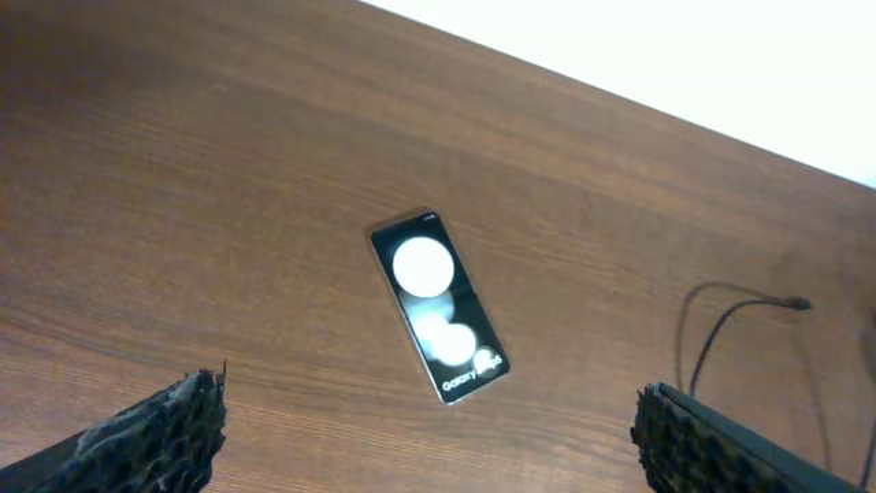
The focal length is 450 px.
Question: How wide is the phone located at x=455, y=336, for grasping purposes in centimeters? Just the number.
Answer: 7

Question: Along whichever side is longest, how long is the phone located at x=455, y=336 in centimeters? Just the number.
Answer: 16

